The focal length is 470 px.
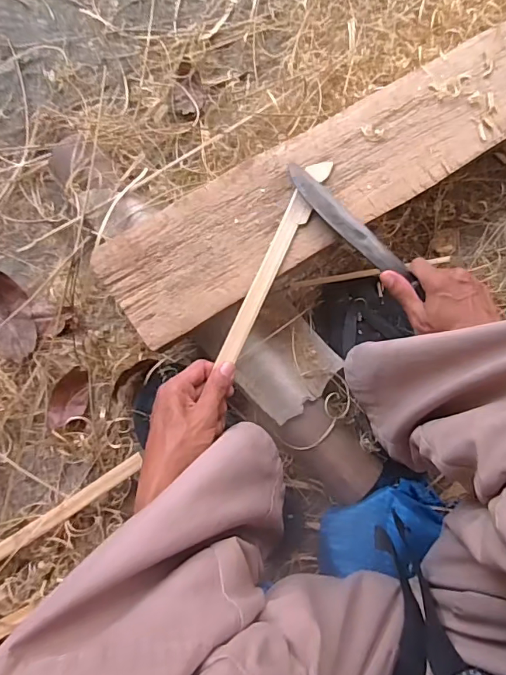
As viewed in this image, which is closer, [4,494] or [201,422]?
[201,422]

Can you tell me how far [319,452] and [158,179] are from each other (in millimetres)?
395

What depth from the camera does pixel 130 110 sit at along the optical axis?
647 millimetres

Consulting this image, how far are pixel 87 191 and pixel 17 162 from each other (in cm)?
14.8

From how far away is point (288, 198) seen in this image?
0.51 meters

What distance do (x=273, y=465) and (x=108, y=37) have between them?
591 mm

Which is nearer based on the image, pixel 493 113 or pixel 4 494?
pixel 493 113

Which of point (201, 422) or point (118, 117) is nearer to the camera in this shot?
point (201, 422)

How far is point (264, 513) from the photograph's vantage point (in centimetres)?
41.1

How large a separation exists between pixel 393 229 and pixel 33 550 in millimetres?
600

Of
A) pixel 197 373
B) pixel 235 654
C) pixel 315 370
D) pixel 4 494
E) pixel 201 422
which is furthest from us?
pixel 4 494

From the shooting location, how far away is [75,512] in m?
0.60

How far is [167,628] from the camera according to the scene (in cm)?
22.5

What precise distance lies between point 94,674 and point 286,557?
44.1 cm

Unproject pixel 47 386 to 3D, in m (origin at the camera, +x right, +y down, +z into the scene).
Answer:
(-0.250, 0.060, 0.629)

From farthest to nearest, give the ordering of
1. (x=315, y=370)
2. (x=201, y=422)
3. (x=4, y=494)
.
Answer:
1. (x=4, y=494)
2. (x=315, y=370)
3. (x=201, y=422)

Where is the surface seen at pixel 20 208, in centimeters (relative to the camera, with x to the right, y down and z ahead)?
(-29.3, -16.8, 65.3)

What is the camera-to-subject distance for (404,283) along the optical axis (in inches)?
18.56

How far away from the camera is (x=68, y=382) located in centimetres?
62.8

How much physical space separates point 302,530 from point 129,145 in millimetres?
550

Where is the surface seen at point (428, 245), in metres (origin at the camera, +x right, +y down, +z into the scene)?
(0.239, -0.124, 0.597)

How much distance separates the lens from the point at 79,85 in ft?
2.13

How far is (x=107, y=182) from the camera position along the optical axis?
1.918 feet
